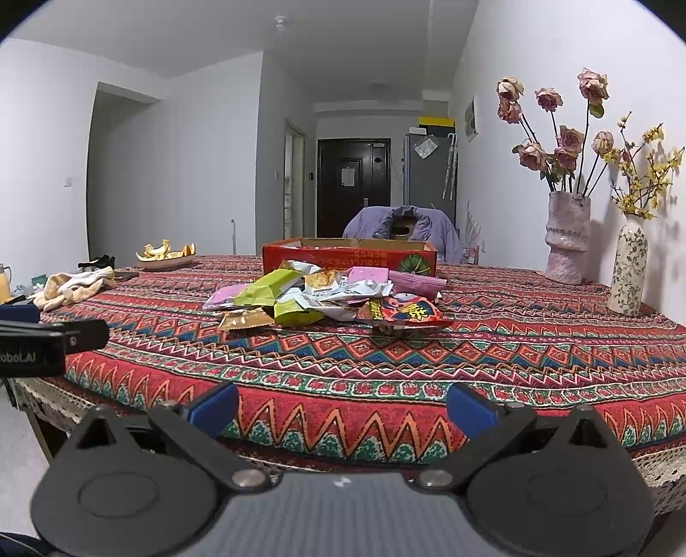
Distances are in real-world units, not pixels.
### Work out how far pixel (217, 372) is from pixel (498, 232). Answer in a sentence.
The distance separating pixel (217, 372) and pixel (498, 232) is roughly 181.2 centimeters.

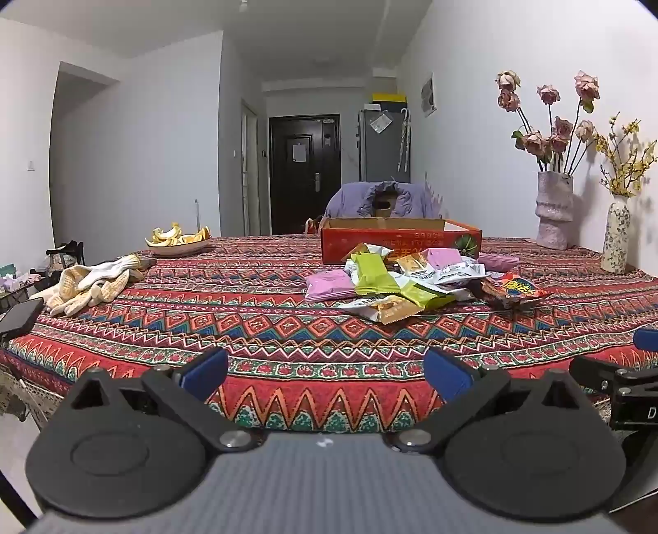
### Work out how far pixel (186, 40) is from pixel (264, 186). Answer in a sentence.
The distance separating pixel (186, 40) and pixel (264, 186) is roughly 268.1 centimeters.

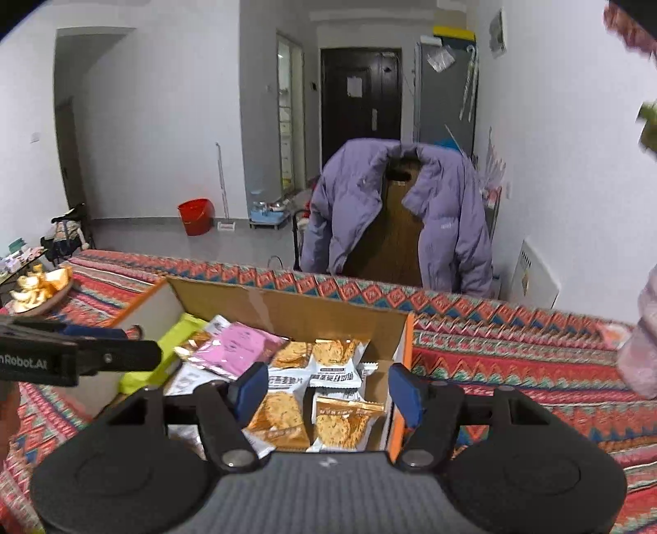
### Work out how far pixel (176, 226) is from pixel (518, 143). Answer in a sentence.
The distance separating pixel (176, 226) and pixel (518, 143) is roughly 308.2 centimeters.

